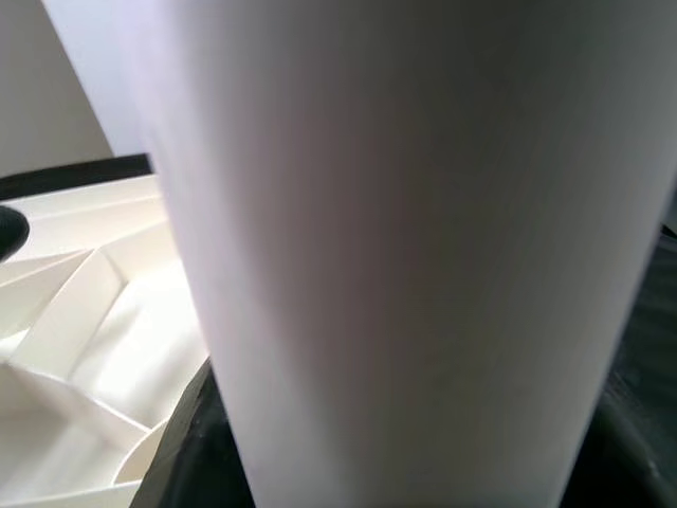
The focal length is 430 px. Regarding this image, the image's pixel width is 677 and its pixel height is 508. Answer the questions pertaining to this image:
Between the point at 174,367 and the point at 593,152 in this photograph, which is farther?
the point at 174,367

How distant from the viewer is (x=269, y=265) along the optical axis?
0.161 feet

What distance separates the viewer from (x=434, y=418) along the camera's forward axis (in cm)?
5.7

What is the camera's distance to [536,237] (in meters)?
0.05

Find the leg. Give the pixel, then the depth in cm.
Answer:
[403, 264], 4.6 cm

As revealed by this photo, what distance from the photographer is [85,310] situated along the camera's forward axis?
241mm

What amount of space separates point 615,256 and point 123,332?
237 millimetres

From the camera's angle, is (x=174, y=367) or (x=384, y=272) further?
(x=174, y=367)

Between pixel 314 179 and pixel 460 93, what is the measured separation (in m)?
0.02

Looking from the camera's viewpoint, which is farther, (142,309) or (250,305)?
(142,309)

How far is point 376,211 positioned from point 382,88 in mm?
12

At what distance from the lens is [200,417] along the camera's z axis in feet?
0.21

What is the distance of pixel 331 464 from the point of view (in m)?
0.06

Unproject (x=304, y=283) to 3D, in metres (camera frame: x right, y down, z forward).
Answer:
(-0.004, 0.004, 0.049)

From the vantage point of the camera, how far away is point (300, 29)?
0.04 m

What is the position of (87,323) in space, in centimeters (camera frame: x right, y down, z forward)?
(-14.0, 4.1, 23.6)

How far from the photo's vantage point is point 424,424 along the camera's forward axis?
58 millimetres
